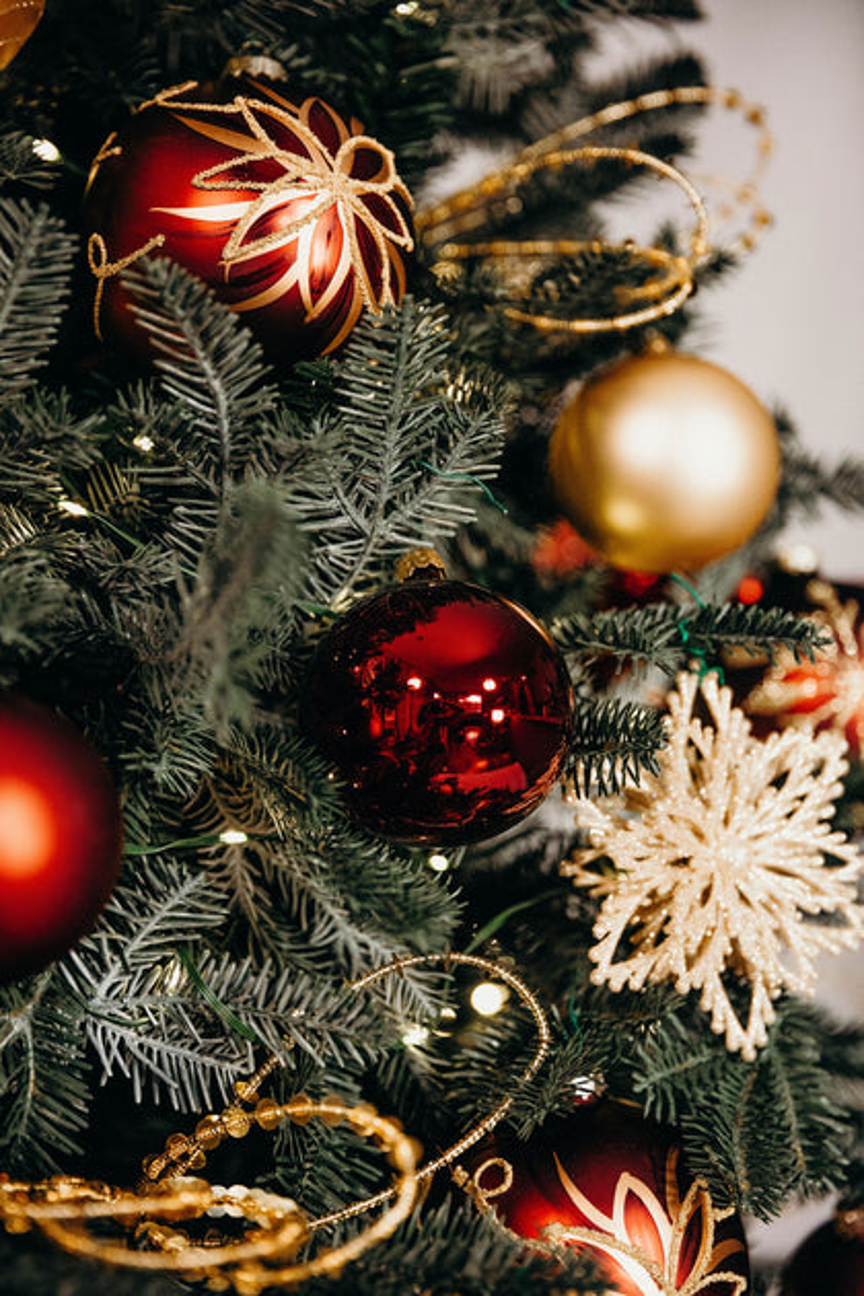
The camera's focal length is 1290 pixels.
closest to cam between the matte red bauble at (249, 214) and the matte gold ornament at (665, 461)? The matte red bauble sits closer.
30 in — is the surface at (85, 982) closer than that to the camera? Yes.
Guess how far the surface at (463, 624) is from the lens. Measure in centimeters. Somewhere near 36.2 cm.
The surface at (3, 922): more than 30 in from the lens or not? No.
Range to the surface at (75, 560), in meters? Approximately 0.364 m.
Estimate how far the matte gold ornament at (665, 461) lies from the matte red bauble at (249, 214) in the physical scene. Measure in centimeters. Around 18.0 cm, point to point.
